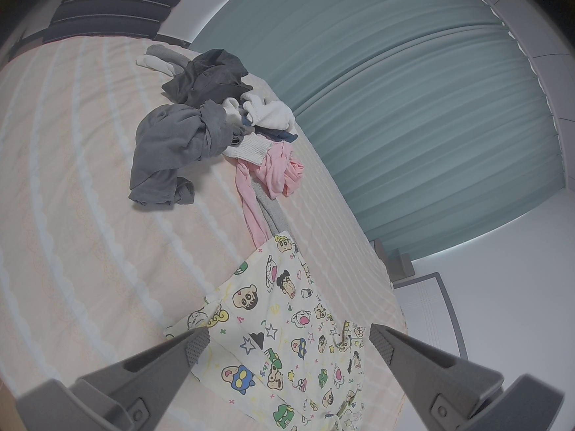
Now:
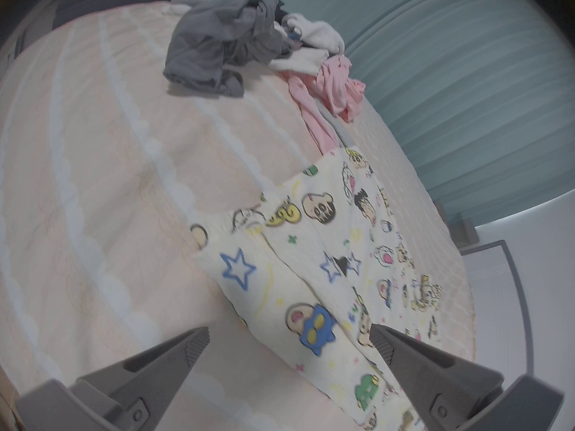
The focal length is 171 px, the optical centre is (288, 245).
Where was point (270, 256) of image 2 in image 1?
[210, 341]
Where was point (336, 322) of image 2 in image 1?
[254, 375]
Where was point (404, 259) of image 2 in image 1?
[322, 316]
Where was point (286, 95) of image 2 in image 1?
[232, 187]
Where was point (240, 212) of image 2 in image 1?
[191, 315]
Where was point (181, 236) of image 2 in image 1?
[158, 334]
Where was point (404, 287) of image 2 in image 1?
[321, 337]
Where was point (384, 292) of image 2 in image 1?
[297, 347]
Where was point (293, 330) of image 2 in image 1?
[226, 380]
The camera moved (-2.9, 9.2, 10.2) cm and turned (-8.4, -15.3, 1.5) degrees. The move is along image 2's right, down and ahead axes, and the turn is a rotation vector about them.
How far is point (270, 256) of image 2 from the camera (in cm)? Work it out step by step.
Match in image 1: (210, 341)
Lens distortion: too large to triangulate
Depth by eye ≈ 13.4 cm
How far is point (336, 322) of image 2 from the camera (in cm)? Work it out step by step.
Match in image 1: (254, 375)
Lens distortion: too large to triangulate
Depth by eye ≈ 15.4 cm
